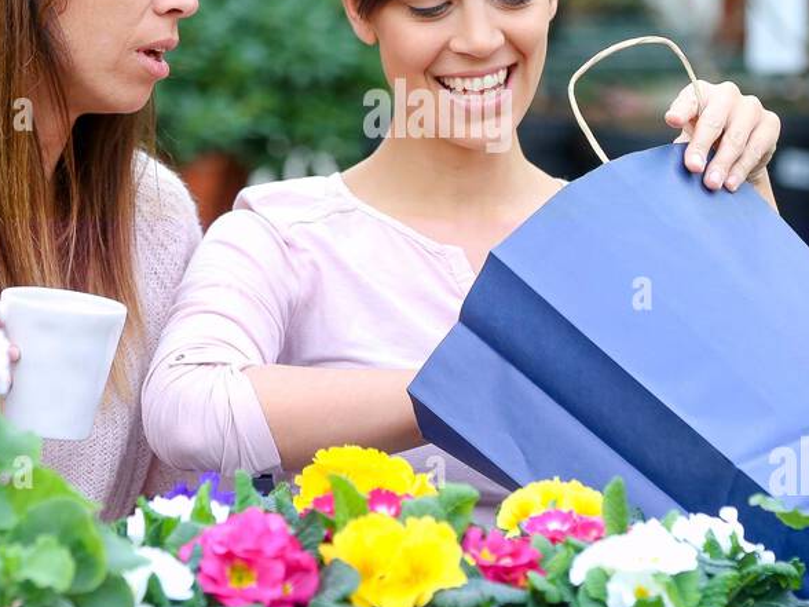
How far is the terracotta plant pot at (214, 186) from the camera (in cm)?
431.2
